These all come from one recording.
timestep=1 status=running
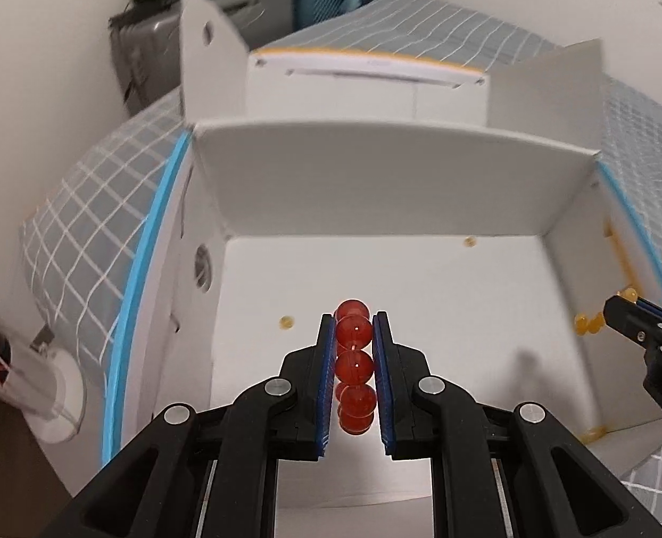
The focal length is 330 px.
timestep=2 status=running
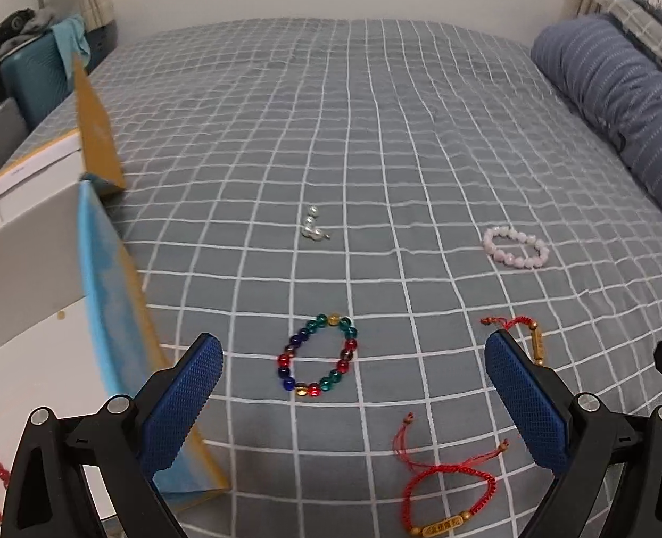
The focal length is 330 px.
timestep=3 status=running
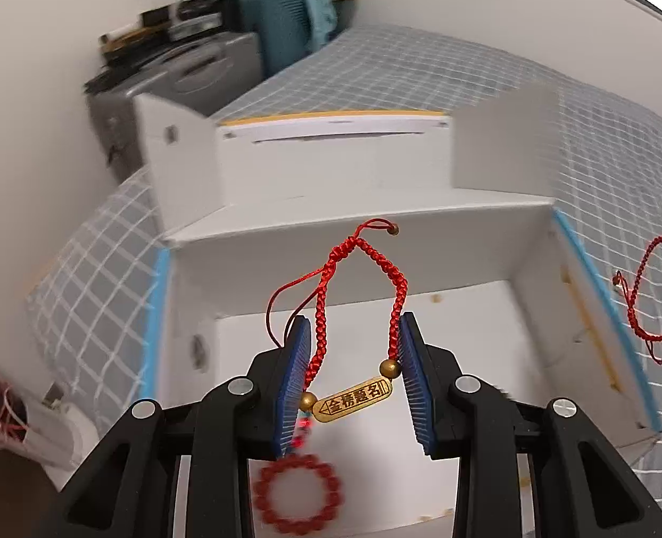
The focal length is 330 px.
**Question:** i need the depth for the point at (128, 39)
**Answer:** 52.9 cm

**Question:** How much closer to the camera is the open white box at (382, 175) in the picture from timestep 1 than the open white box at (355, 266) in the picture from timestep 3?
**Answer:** 4.5 cm

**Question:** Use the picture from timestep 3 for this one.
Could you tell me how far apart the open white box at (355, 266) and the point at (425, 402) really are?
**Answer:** 20.7 cm

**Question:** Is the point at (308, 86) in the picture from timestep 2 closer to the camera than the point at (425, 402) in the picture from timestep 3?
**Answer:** no

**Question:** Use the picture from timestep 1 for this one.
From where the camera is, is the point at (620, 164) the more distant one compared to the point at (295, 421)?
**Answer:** yes

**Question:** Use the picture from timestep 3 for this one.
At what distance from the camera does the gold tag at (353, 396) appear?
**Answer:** 10.9 cm

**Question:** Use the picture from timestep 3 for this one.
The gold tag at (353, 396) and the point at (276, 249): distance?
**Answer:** 16.0 cm

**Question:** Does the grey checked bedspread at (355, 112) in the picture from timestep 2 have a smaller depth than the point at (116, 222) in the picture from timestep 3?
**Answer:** no

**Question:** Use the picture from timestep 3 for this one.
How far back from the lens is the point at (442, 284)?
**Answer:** 32.4 cm

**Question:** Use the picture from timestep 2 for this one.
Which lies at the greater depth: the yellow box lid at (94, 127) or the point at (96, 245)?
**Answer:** the yellow box lid at (94, 127)

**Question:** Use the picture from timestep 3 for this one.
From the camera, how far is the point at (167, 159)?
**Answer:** 24.2 cm

